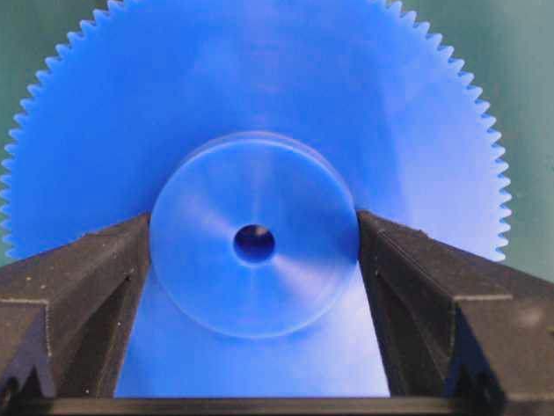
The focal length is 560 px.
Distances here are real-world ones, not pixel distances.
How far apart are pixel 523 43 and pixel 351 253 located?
117 millimetres

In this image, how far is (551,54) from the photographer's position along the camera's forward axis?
215mm

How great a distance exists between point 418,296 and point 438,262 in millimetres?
11

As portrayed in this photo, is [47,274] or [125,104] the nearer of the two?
[47,274]

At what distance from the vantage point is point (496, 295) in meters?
0.098

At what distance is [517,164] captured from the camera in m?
0.226

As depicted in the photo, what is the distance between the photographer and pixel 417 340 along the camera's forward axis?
0.427 ft

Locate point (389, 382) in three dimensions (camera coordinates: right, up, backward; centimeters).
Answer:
(2.6, -4.1, -13.1)

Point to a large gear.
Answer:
[252,175]

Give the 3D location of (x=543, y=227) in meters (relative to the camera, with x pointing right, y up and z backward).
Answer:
(0.110, -0.008, -0.231)

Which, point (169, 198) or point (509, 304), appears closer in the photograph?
point (509, 304)

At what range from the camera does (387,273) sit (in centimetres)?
12.9

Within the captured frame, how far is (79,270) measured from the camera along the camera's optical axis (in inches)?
4.52

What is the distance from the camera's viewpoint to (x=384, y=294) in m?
0.137

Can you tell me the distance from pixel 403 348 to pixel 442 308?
0.119 ft

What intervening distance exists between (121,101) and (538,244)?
175 millimetres

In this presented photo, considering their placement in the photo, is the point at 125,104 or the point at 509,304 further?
the point at 125,104

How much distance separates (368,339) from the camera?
0.617ft
